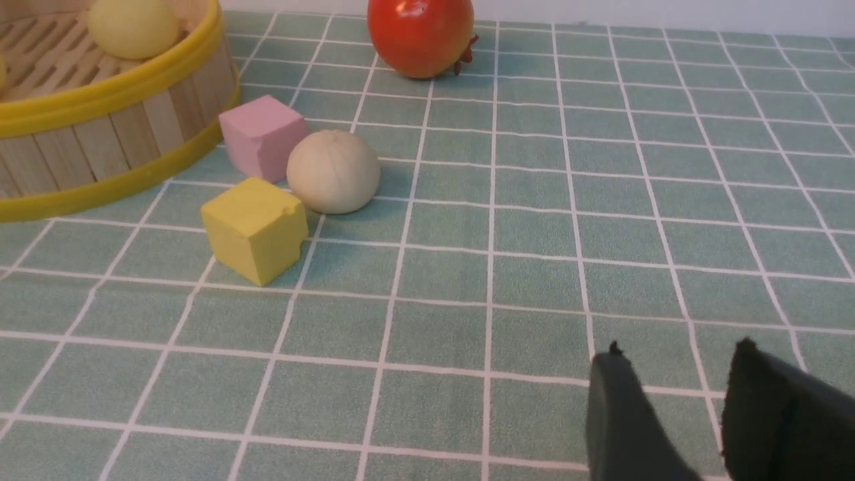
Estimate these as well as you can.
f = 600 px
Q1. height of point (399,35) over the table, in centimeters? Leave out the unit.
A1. 4.4

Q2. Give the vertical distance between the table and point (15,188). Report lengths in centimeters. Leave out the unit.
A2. 2.2

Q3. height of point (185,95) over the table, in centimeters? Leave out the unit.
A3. 4.3

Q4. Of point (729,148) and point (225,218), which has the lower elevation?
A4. point (729,148)

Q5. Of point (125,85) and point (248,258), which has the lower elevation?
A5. point (248,258)

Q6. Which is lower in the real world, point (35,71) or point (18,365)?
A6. point (18,365)

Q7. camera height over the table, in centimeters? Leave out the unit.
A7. 22.9

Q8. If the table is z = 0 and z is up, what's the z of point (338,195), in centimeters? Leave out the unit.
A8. 2.0

